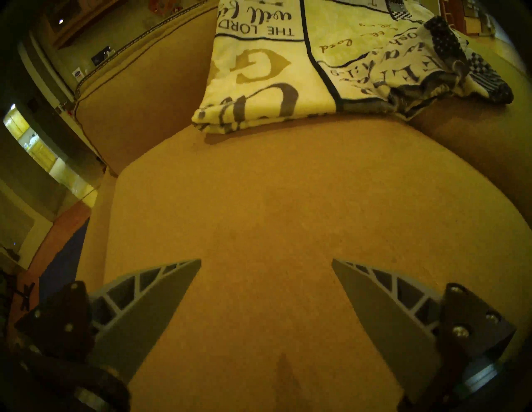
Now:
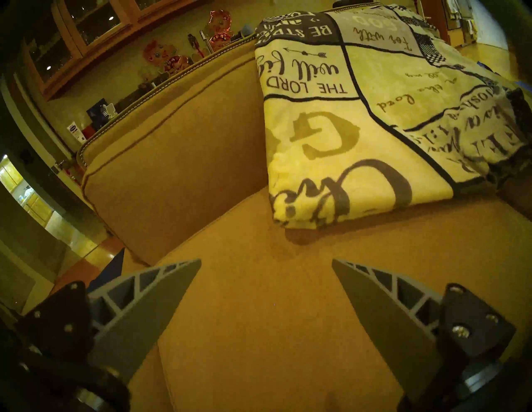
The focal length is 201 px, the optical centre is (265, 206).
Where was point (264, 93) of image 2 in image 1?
[216, 33]
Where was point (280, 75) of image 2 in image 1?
[232, 18]
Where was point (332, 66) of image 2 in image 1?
[286, 14]
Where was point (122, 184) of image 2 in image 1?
[102, 107]
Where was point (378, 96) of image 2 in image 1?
[323, 40]
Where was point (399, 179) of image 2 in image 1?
[293, 95]
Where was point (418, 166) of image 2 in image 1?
[316, 87]
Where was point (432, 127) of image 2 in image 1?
[357, 64]
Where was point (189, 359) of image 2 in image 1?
[120, 220]
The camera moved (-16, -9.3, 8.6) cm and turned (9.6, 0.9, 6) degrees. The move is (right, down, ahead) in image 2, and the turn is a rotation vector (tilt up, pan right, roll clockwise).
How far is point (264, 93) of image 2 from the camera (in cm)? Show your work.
In image 1: (216, 33)
Lens distortion: too large to triangulate
Depth ≈ 38.6 cm
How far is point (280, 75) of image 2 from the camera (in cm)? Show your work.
In image 1: (232, 18)
Lens distortion: too large to triangulate
Depth ≈ 39.5 cm
